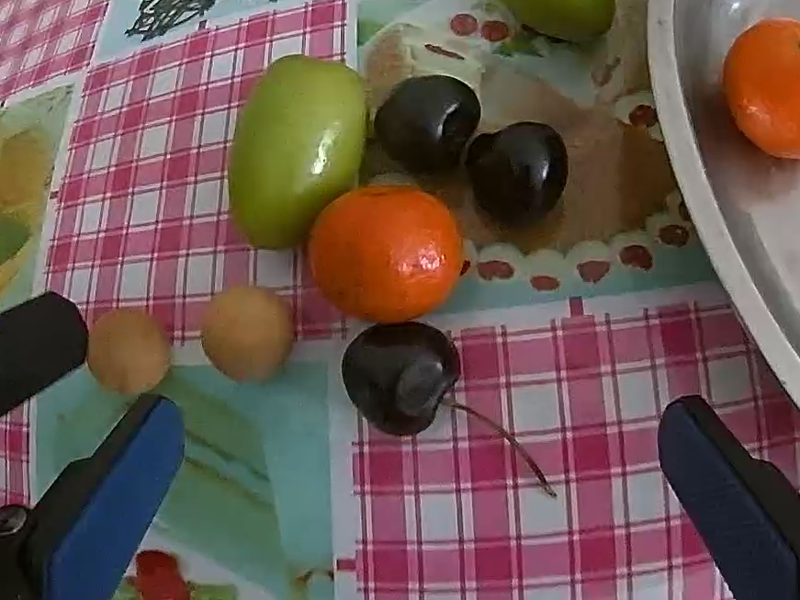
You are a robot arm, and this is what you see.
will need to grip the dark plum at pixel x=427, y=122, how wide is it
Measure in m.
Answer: In reality, the dark plum at pixel x=427, y=122 is 0.025 meters wide.
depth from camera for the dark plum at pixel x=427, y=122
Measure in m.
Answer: In this image, the depth of the dark plum at pixel x=427, y=122 is roughly 0.146 meters.
